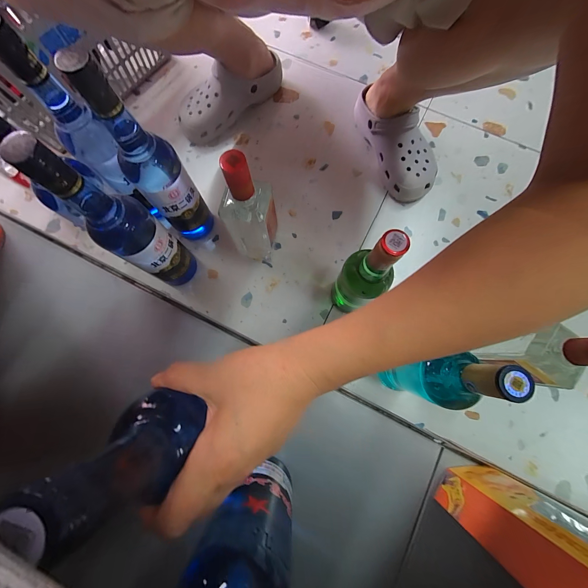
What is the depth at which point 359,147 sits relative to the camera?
1.838ft

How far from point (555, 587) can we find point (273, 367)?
0.817 ft

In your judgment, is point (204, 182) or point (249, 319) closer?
point (249, 319)

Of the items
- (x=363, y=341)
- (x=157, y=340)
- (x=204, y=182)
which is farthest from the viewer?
(x=204, y=182)

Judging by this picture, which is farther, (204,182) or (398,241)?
(204,182)

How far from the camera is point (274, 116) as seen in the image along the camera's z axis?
0.582 meters

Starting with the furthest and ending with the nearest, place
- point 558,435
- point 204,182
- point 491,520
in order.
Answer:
point 204,182
point 558,435
point 491,520

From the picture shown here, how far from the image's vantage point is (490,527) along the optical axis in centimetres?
25.1

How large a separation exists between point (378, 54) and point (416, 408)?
0.751 metres

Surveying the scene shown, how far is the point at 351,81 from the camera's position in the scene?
0.592 meters

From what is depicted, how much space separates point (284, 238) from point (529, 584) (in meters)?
0.499

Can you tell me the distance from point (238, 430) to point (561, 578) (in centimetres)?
24.8

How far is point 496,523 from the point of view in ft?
0.818

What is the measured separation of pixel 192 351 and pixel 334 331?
265 millimetres

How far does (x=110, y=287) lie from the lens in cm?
40.6

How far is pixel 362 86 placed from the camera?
0.584 meters

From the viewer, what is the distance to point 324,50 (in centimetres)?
62.4

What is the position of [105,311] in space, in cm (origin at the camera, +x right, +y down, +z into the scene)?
(-27.4, 2.5, 39.3)

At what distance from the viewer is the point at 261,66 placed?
52.6cm

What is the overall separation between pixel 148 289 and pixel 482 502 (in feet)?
1.598

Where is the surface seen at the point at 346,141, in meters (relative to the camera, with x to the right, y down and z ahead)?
(0.111, -0.320, 0.566)

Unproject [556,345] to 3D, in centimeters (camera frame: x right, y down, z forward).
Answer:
(29.7, 5.8, 30.5)
